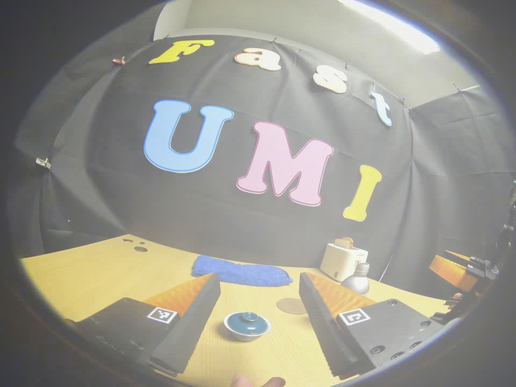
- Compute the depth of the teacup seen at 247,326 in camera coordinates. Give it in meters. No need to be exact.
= 0.19
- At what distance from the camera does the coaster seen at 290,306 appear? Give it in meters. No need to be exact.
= 0.36
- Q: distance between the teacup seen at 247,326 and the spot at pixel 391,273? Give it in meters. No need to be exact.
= 1.04
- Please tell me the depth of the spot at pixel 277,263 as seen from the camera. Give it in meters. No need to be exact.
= 0.70
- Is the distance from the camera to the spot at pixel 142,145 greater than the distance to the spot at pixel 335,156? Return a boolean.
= false
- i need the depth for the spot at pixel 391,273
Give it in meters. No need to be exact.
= 0.72
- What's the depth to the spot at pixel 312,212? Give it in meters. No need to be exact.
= 0.71
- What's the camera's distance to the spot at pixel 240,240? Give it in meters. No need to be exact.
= 0.68
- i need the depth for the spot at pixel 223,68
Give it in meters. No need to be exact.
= 0.65
